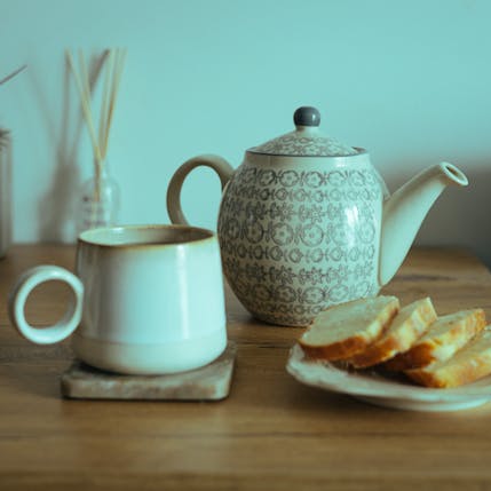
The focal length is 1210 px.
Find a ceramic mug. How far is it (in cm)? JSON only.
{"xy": [137, 299], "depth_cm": 74.8}
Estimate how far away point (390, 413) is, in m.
0.752
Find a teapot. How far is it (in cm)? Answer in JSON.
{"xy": [311, 221], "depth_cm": 86.8}
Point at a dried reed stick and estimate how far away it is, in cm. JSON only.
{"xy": [104, 105], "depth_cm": 120.8}
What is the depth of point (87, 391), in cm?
76.3
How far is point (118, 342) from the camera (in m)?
0.755
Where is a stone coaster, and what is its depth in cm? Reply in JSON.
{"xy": [152, 385], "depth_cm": 76.2}
